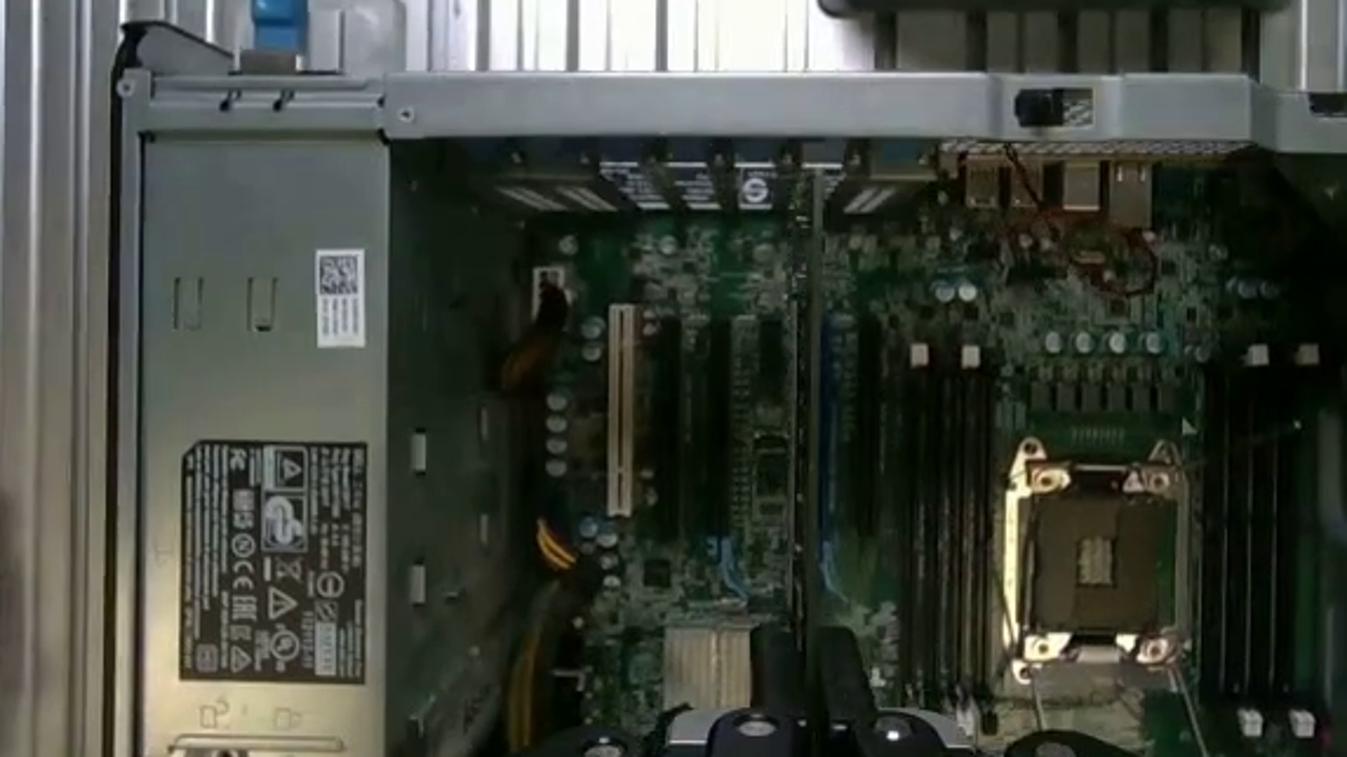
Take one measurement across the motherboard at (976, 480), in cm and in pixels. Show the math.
Real span ≈ 32.1 cm
Endpoints: (539, 472), (1307, 487)
Span in pixels = sqrt((1307 - 539)^2 + (487 - 472)^2) = 768 px
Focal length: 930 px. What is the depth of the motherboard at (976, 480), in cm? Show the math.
Depth = focal length * real span / span in pixels = 930 * 32.1 / 768 = 38.9 cm
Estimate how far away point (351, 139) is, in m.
0.243
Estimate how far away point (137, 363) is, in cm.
24.2
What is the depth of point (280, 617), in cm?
24.4
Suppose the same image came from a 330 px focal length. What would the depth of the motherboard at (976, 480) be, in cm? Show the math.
Depth = focal length * real span / span in pixels = 330 * 32.1 / 768 = 13.8 cm
